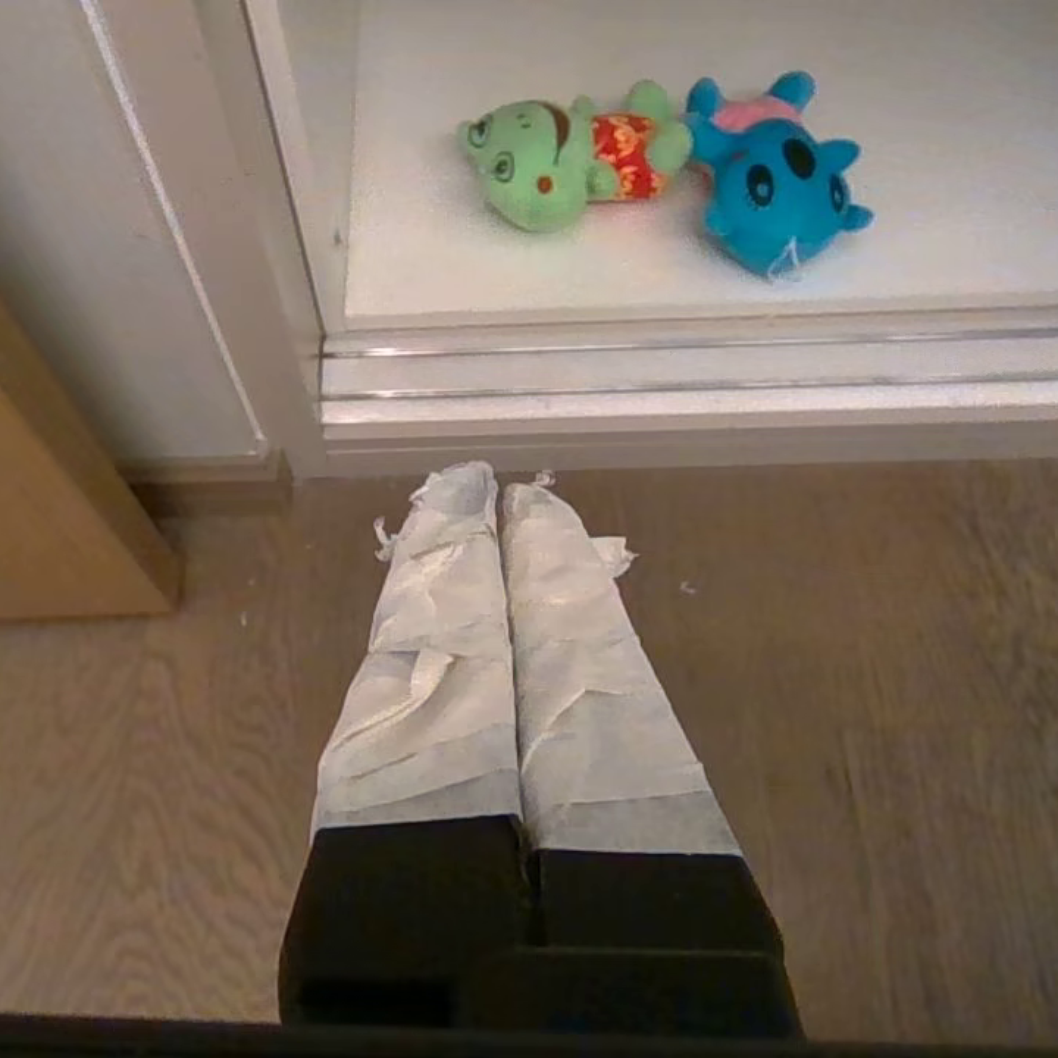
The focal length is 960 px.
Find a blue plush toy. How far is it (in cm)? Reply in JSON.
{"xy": [779, 215], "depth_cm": 74.3}
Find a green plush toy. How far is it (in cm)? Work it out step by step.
Position in the image: (550, 174)
Edges: (484, 183), (676, 119)
Span in pixels = √((676 - 484)² + (183 - 119)²) = 202 px
Actual span ≈ 17.5 cm
Distance = focal length · actual span / span in pixels = 960 · 17.5 / 202 = 83.2 cm
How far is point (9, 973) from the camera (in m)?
0.697
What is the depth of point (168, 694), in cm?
77.8
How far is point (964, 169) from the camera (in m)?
0.841
